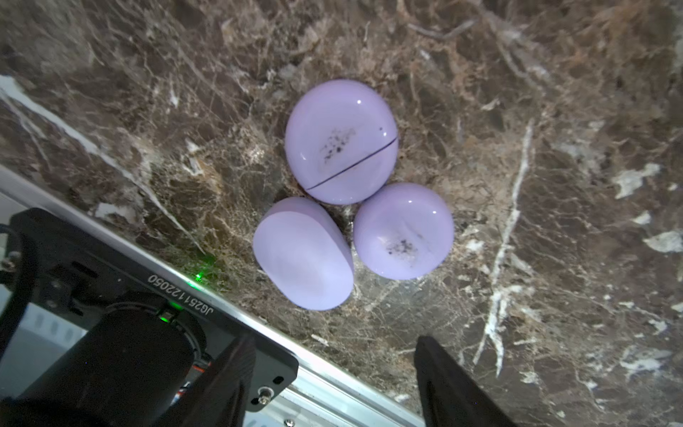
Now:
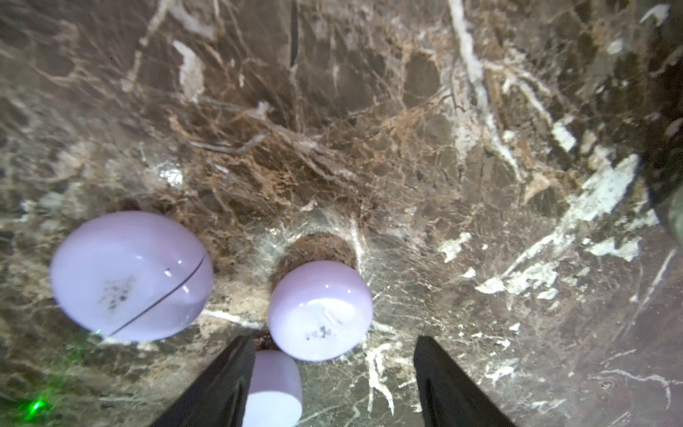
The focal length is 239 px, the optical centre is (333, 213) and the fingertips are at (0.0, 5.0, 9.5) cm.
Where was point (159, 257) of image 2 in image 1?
[375, 116]
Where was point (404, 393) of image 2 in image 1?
[518, 353]
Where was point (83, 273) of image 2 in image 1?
[318, 119]
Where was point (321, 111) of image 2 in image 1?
out of view
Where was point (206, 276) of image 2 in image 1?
[394, 154]
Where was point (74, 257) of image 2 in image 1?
[317, 103]
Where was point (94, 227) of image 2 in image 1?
[333, 84]
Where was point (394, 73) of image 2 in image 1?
out of view
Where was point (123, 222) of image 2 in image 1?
[352, 85]
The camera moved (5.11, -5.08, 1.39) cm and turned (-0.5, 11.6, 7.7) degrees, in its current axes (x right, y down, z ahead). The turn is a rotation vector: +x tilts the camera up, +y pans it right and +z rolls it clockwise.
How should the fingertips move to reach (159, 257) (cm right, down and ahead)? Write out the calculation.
Same point in image 1: (375, 116)
Lens distortion: small
Without the rotation = (375, 116) rotated by (0.5, -11.6, -7.7) degrees = (313, 113)
Parallax in x = 313 - 159 = 154 px
Pixels from centre = 313 - 333 = -20 px
Depth = (focal length * move right - pixels from centre * move ahead) / parallax = (239 * 5.11 - (-20) * 1.39) / 154 = (1221.29 - (-27.8)) / 154 = 1249.09 / 154 = 8.1 cm
Right of the camera = (x - centre x) * depth / focal length = (159 - 333) * 8.1 / 239 = -5.9 cm
Down from the camera = (y - centre y) * depth / focal length = (257 - 213) * 8.1 / 239 = 1.5 cm
Offset = (right, down, depth) - fingertips = (-5.9, 1.5, 8.1) - (0.0, 5.0, 9.5) = (-5.9, -3.5, -1.4) cm
Between the fingers? no
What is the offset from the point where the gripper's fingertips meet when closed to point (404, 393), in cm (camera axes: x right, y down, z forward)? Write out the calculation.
Same point in image 1: (518, 353)
Lens distortion: small
Without the rotation = (518, 353) rotated by (0.5, -11.6, -7.7) degrees = (464, 313)
Parallax in y = 313 - 393 = -80 px
Pixels from centre = 313 - 213 = 100 px
Depth = (focal length * move down - pixels from centre * move ahead) / parallax = (239 * (-5.08) - 100 * 1.39) / (-80) = (-1214.12 - 139) / (-80) = -1353.12 / (-80) = 16.9 cm
Right of the camera ≈ 5.0 cm
Down from the camera ≈ 11.9 cm
Offset = (right, down, depth) - fingertips = (5.0, 11.9, 16.9) - (0.0, 5.0, 9.5) = (5.0, 6.9, 7.4) cm
Between the fingers? no
